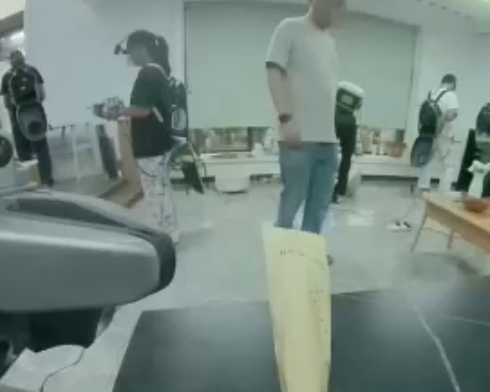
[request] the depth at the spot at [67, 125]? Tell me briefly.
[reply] The camera is 10.7 feet from the spot at [67, 125].
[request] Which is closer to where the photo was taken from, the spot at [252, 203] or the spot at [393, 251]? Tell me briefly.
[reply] That's the spot at [393, 251].
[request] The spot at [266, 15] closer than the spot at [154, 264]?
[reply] No.
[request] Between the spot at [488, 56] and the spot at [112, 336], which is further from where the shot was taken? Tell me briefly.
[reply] the spot at [488, 56]
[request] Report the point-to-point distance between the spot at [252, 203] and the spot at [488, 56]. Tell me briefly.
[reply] Somewhere around 13.5 feet.
